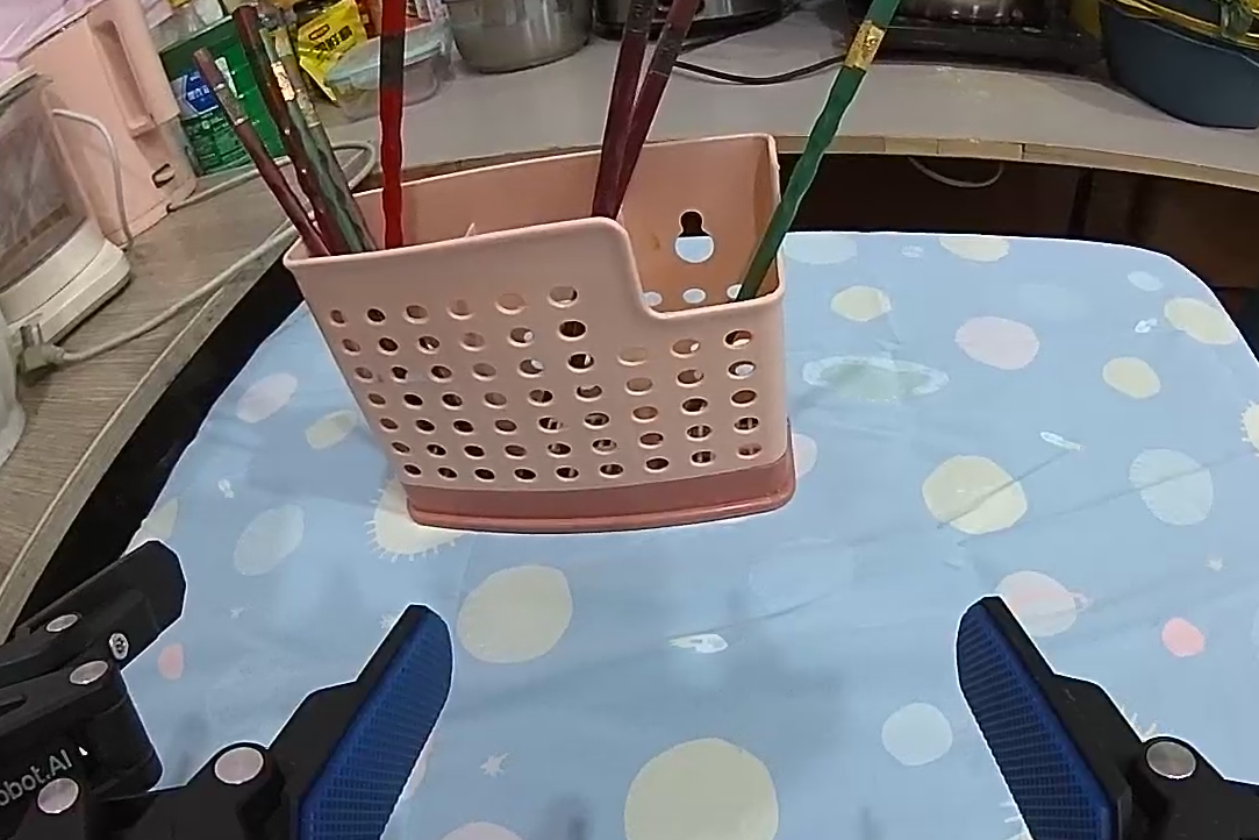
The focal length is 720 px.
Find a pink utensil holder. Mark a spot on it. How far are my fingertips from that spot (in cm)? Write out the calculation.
Where the fingertips would meet: pixel (713, 622), depth ~ 12.9 cm
Pink utensil holder: pixel (550, 369), depth ~ 25.7 cm
Ahead = object depth - fingertip depth = 25.7 - 12.9 = 12.8 cm
Right of the fingertips ~ -5.8 cm
Down from the fingertips ~ -5.6 cm
Distance = sqrt(ahead**2 + right**2 + down**2) = sqrt(12.8**2 + (-5.8)**2 + (-5.6)**2) = 15.1 cm
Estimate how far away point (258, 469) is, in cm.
36.3
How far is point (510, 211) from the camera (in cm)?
27.9
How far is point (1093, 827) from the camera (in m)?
0.064
